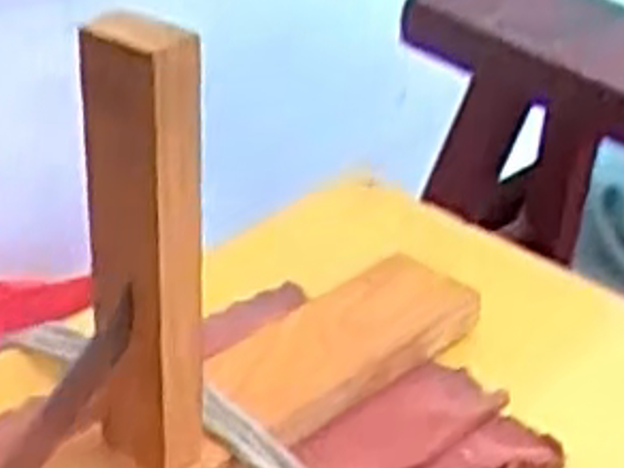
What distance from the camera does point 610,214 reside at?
4.494ft

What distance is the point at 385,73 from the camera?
1.250 m

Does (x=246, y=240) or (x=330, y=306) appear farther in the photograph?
(x=246, y=240)

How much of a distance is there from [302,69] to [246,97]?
0.053m

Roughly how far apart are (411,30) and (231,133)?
0.818 ft

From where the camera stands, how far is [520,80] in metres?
0.965

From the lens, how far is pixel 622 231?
1.392 metres

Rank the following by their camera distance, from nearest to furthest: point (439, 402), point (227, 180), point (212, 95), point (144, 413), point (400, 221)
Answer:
1. point (144, 413)
2. point (439, 402)
3. point (400, 221)
4. point (212, 95)
5. point (227, 180)

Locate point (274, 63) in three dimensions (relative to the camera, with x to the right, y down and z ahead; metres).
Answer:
(-0.031, -0.141, 1.154)

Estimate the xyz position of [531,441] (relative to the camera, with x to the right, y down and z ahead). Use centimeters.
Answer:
(8.3, 7.9, 52.6)

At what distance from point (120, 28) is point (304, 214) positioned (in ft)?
0.906

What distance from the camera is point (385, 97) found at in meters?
1.275

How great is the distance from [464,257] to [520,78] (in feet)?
1.156

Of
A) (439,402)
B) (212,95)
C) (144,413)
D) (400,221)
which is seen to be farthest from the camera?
(212,95)

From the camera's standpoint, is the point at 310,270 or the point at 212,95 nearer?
the point at 310,270

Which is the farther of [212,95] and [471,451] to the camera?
[212,95]

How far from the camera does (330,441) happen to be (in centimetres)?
53.8

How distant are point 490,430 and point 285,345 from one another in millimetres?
91

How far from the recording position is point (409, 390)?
548 mm

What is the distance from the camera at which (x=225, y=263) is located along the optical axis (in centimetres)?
65.1

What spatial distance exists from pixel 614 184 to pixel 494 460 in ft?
2.799

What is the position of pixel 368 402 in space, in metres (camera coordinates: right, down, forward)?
(0.023, 0.067, 0.547)

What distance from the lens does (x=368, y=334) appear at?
578 mm
